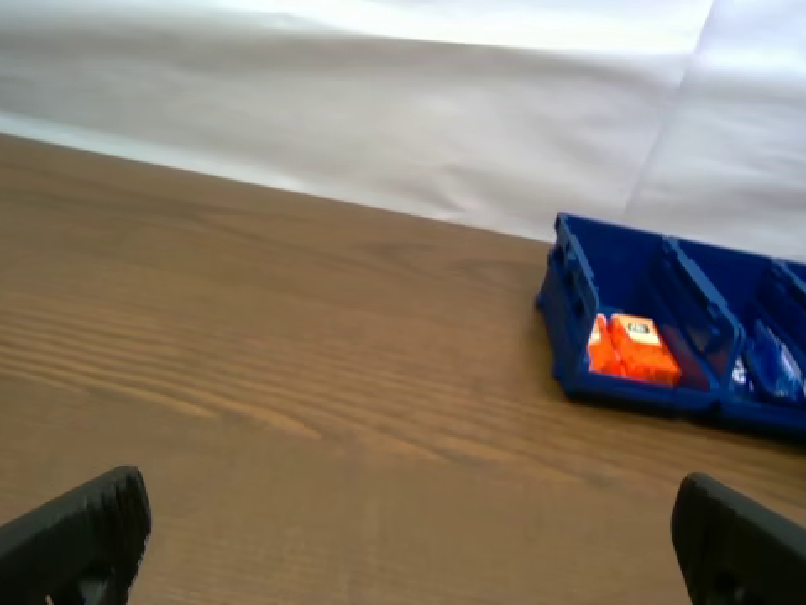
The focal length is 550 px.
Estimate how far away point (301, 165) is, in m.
0.599
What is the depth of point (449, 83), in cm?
53.8
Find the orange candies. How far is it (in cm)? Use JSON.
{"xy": [633, 343], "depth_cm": 39.6}
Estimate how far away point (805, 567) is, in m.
0.064
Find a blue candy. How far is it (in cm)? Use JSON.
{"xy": [763, 363], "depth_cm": 39.9}
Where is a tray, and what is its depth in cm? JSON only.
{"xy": [571, 311], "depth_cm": 39.9}
